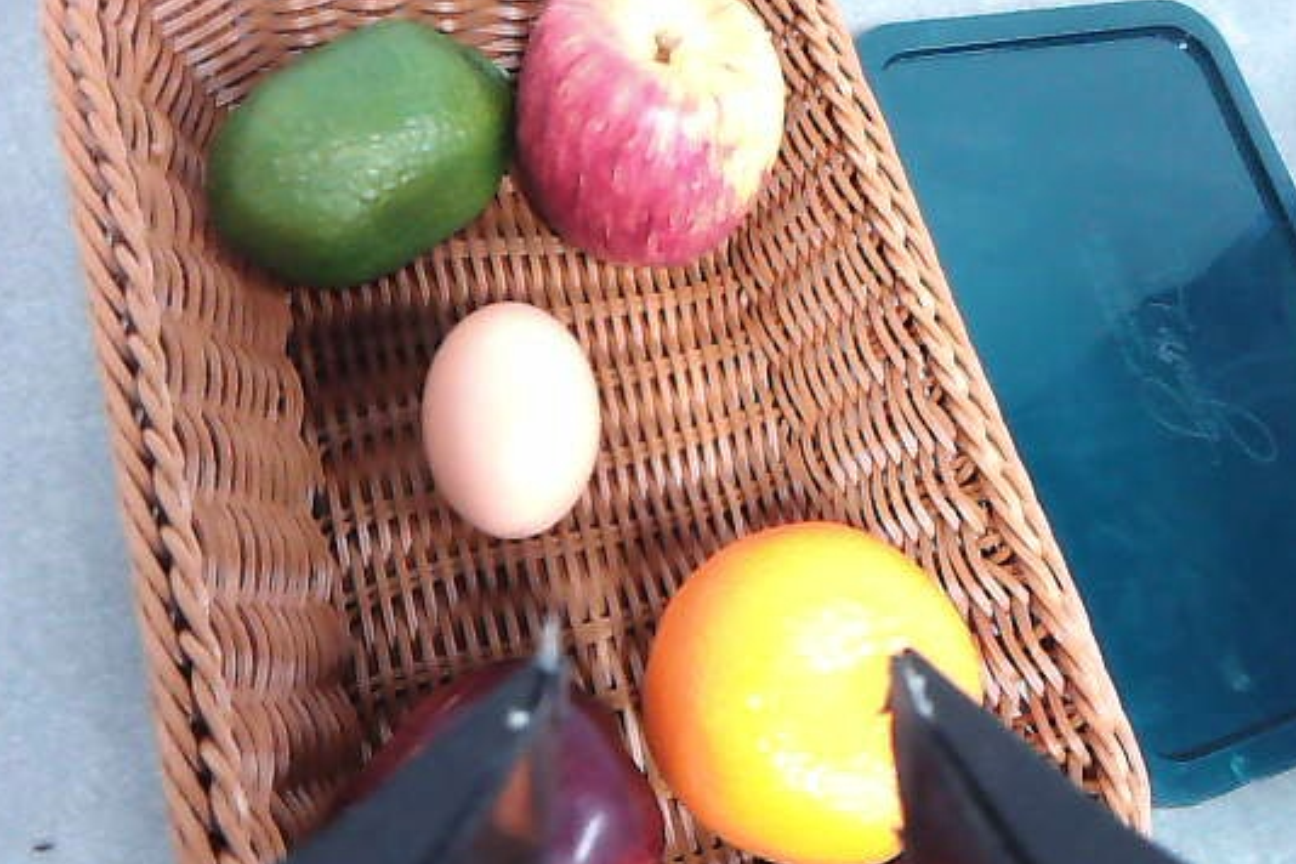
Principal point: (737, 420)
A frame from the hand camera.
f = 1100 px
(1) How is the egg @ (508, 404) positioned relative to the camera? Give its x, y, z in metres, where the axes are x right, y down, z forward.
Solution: [-0.054, -0.004, 0.261]
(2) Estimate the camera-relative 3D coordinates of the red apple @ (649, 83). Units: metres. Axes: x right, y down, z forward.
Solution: [-0.021, -0.082, 0.267]
